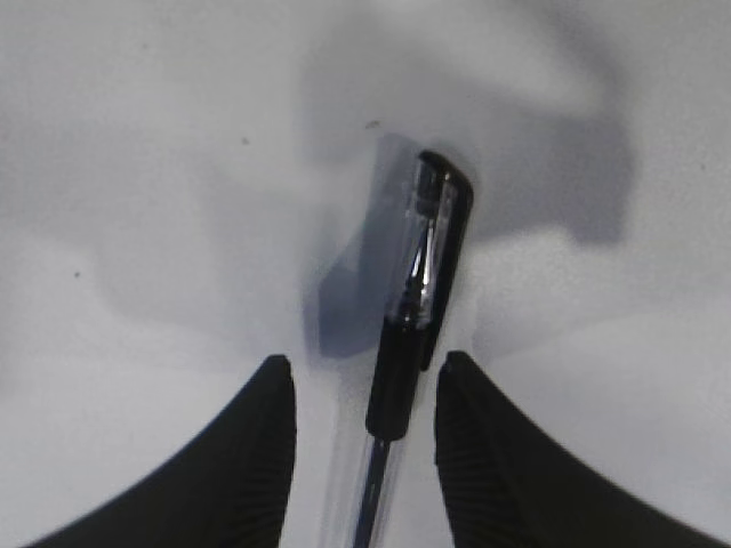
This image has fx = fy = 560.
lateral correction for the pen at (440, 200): right
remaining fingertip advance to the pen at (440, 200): 5 mm
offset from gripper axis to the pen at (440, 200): 16 mm right / 37 mm up
